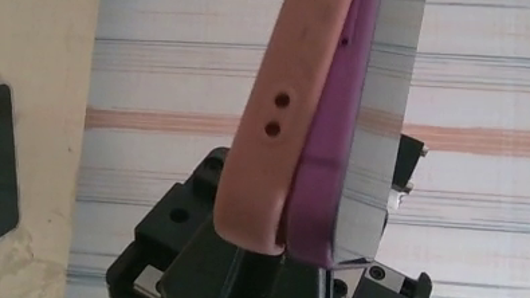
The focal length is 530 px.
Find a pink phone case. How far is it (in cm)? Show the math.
Location: (282, 105)
Edges: (274, 28), (336, 46)
Size in the image = √((336 - 274)² + (46 - 28)²) = 65 px
True size ≈ 1.0 cm
Depth = focal length × true size / size in the image = 530 × 1.0 / 65 = 8.2 cm
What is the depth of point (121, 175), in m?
0.75
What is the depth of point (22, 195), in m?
0.55
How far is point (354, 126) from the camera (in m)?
0.08
